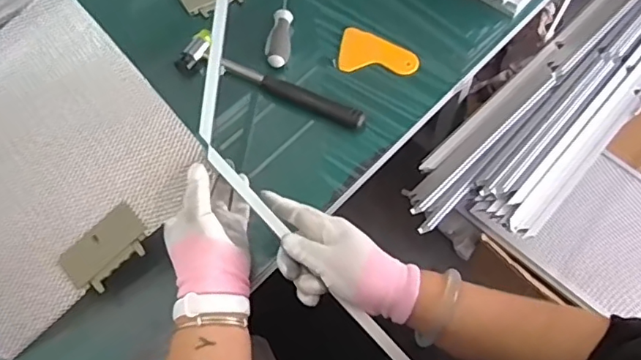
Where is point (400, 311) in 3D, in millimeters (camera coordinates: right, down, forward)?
(73, 119, 488)

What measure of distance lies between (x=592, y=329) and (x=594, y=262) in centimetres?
46.6

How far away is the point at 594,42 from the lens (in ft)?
2.862

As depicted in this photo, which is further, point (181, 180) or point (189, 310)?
point (181, 180)

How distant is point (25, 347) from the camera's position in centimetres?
53.6

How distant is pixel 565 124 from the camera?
841 millimetres

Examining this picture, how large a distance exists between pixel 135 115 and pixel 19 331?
0.789ft

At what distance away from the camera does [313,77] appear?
1.109 m

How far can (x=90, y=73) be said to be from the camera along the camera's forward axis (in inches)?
24.00

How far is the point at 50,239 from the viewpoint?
1.828ft

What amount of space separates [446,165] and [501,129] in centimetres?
11.6

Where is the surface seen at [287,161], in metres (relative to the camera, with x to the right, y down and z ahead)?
(-0.071, -0.041, 1.198)

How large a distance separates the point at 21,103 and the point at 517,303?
1.842 ft

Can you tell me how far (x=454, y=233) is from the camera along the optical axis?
1312 mm

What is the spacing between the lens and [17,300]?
1.781ft

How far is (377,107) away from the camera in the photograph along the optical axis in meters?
1.084

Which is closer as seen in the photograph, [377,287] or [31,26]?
[377,287]

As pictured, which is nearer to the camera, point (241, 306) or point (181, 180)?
point (241, 306)

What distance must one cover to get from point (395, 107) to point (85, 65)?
0.582m

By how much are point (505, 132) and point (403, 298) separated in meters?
0.438

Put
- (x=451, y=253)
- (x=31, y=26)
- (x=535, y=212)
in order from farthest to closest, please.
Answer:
1. (x=451, y=253)
2. (x=535, y=212)
3. (x=31, y=26)

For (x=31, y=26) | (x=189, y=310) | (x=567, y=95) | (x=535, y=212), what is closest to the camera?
(x=189, y=310)

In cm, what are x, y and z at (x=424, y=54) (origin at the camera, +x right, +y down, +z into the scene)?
(16.8, -20.4, 87.3)
